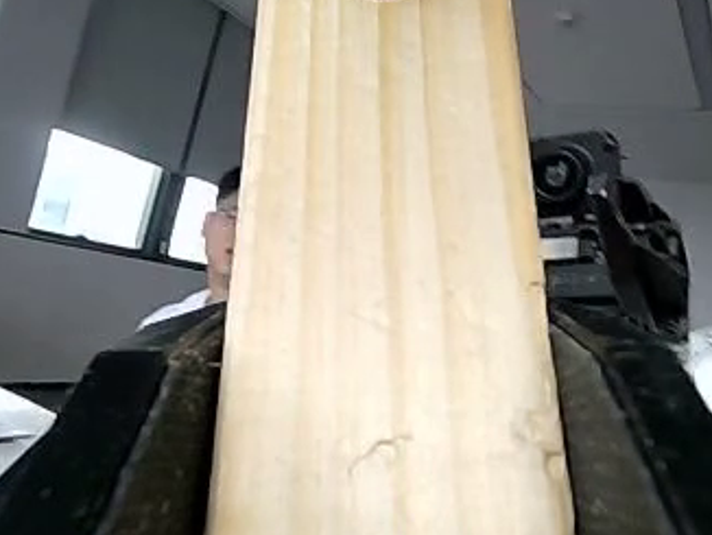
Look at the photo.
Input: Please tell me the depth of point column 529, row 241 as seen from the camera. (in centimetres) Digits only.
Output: 8.6
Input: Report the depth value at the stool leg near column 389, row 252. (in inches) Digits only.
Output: 3.3
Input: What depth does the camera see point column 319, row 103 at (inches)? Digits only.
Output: 3.6
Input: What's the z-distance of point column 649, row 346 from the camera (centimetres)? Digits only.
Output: 7.2
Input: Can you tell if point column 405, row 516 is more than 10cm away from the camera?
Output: No.
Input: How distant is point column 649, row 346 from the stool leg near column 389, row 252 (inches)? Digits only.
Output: 1.3
